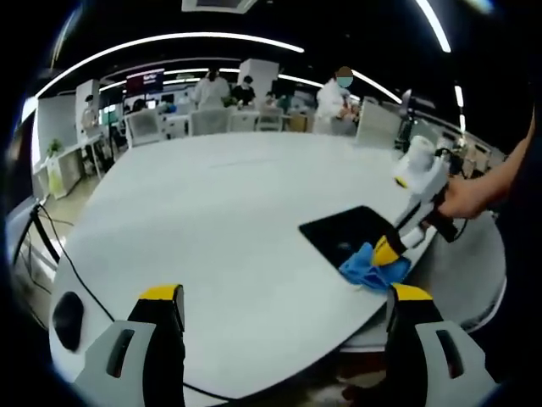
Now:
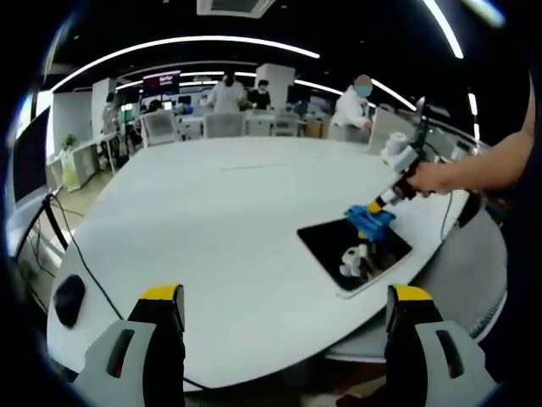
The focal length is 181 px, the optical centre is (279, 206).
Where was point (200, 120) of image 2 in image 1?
[184, 118]
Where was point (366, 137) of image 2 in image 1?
[350, 129]
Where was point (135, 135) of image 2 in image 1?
[119, 136]
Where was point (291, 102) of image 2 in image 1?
[275, 96]
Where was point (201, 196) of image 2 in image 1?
[194, 196]
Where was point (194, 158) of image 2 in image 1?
[182, 157]
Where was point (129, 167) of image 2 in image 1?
[115, 169]
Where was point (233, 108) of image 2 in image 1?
[217, 104]
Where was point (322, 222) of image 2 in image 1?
[321, 217]
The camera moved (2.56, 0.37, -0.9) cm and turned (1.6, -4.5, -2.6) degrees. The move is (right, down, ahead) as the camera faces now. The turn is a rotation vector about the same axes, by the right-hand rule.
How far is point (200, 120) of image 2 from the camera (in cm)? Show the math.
Same point in image 1: (184, 118)
Lens distortion: too large to triangulate
Depth ≈ 245.0 cm
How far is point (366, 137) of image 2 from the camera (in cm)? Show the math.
Same point in image 1: (350, 129)
Lens distortion: too large to triangulate
Depth ≈ 168.1 cm
